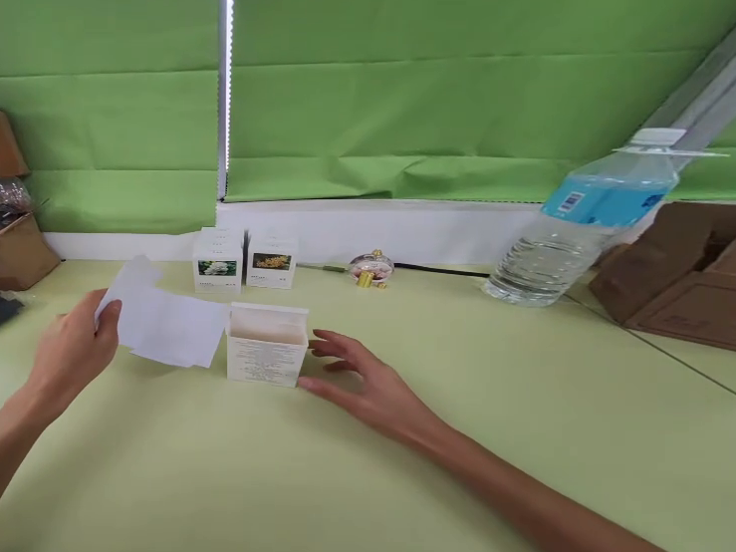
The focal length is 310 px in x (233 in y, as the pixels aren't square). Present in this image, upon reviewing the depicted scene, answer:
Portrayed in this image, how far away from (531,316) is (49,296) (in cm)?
76.2

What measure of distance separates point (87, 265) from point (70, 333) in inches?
15.96

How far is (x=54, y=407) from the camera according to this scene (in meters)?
0.183

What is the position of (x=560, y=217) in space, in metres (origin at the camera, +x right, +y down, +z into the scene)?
(0.222, -0.104, 0.570)

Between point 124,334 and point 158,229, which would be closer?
point 124,334

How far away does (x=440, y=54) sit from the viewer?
0.526m

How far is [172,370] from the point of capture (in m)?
0.324

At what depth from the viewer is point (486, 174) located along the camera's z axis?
763mm

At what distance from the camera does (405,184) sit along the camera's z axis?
2.342ft

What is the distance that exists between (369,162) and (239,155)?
9.60 inches

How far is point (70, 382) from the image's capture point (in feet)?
0.635

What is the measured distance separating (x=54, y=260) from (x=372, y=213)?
62.8 centimetres

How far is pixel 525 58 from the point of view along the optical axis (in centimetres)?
58.5

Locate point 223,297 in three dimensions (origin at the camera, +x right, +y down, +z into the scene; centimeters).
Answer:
(-22.7, 5.3, 50.4)

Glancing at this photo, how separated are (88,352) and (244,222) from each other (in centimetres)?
40.6

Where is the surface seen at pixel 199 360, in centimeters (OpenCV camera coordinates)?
(-17.8, 13.4, 33.1)

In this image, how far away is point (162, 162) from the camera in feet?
1.427

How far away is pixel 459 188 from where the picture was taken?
2.513 ft

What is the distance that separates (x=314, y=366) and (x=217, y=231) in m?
0.321
